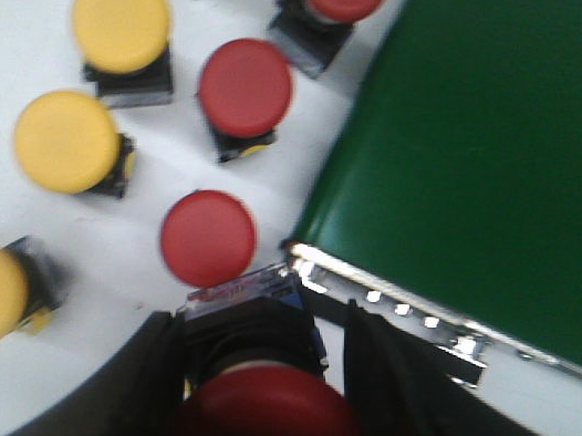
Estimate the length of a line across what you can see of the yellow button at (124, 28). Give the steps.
Real size ≈ 3.6 cm
Edge pixels: (73, 28), (169, 28)
Apparent size = 169 - 73 = 96 px
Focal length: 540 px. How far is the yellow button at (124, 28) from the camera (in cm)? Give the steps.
Distance = focal length × real size / apparent size = 540 × 3.6 / 96 = 20.2 cm
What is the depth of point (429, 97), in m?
0.23
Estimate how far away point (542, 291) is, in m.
0.23
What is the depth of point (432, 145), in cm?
23.0
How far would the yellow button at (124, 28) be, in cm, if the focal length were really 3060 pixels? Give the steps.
Distance = focal length × real size / apparent size = 3060 × 3.6 / 96 = 114.8 cm
